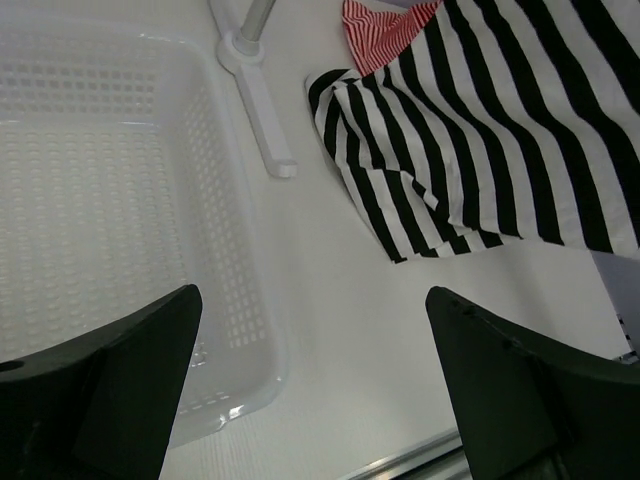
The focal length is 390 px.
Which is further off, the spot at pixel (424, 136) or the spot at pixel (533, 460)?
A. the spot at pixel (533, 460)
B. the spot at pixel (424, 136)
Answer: B
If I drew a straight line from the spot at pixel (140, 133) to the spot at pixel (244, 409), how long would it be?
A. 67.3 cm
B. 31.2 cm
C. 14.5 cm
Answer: B
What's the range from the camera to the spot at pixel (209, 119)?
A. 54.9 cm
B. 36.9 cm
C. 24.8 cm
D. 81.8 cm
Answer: B
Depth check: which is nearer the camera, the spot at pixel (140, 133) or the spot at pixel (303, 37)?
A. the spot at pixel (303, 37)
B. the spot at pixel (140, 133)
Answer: B
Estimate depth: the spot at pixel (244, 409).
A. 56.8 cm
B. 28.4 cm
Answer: B
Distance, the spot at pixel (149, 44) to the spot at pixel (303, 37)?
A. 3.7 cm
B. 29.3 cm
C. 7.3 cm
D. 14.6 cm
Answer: B
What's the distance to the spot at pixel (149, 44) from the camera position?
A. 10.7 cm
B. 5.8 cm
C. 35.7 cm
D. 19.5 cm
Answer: C
